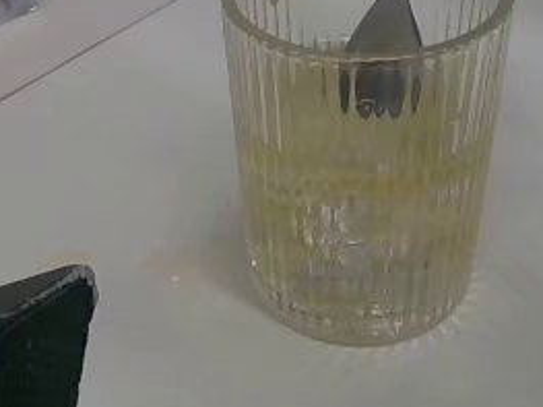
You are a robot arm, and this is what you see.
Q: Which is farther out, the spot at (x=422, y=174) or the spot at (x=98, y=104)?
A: the spot at (x=98, y=104)
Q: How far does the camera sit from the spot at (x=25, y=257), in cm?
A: 26.5 cm
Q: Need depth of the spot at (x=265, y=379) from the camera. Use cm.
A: 22.4 cm
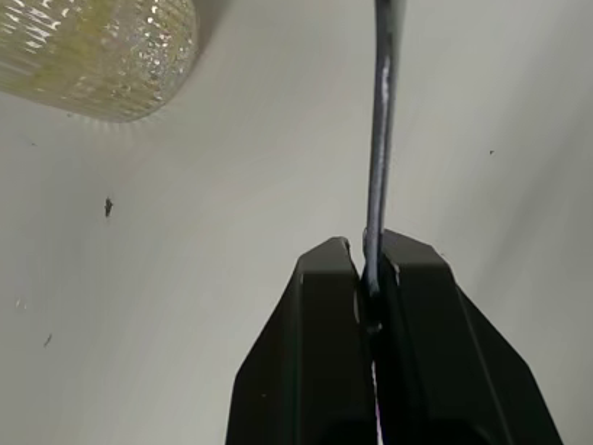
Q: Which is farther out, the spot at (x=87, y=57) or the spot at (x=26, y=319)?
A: the spot at (x=26, y=319)
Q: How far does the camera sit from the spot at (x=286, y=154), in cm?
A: 21.0 cm
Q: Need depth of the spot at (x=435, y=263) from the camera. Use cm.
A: 8.2 cm
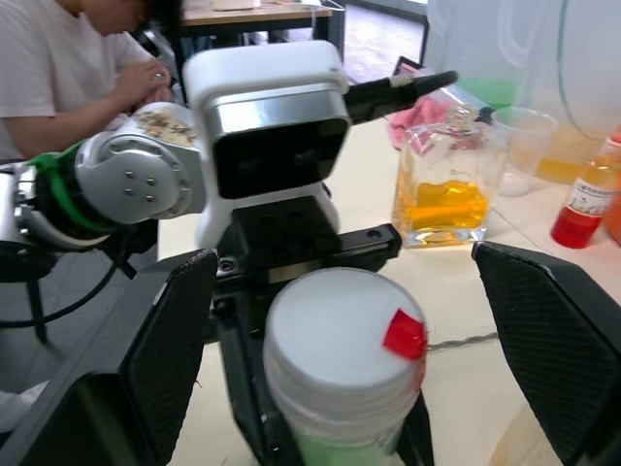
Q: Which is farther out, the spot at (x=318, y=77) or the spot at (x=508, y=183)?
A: the spot at (x=508, y=183)
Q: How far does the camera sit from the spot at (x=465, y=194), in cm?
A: 38.1 cm
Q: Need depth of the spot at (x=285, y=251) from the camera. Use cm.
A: 13.3 cm
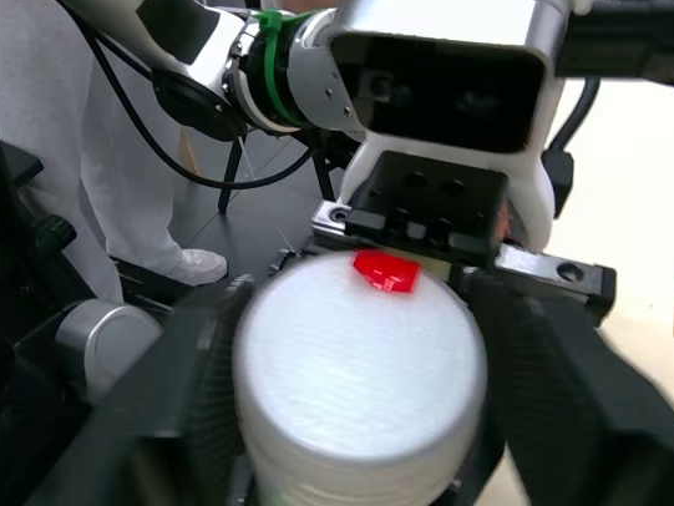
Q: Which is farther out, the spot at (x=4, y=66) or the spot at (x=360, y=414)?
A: the spot at (x=4, y=66)
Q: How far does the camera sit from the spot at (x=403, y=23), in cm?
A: 9.7 cm
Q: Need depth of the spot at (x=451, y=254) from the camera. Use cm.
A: 11.6 cm
